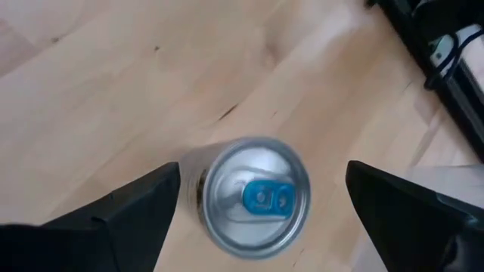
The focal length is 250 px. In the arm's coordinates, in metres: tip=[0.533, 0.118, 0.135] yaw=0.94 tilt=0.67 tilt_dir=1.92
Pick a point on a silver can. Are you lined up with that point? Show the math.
Silver can: pixel (246, 188)
Spot straight below the gripper: (263, 175)
Error right in the image ≈ -0.011 m
Error up in the image ≈ -0.005 m
Image right, in the arm's axes = (cos(yaw), sin(yaw)) = (cos(0.94), sin(0.94)) = (0.590, 0.808)
Image up, in the arm's axes = (-sin(yaw), cos(yaw)) = (-0.808, 0.590)
Move = error right × image right + error up × image up = -0.011 × (0.590, 0.808) + (-0.005) × (-0.808, 0.590) = (-0.002, -0.012) m
New position = tip + move = (0.533, 0.118) + (-0.002, -0.012) = (0.531, 0.106) m
Length of the move = √((-0.002)² + (-0.012)²) = 0.012 m
Lined up (within 0.02 m)? 0.012 < 0.02, so yes
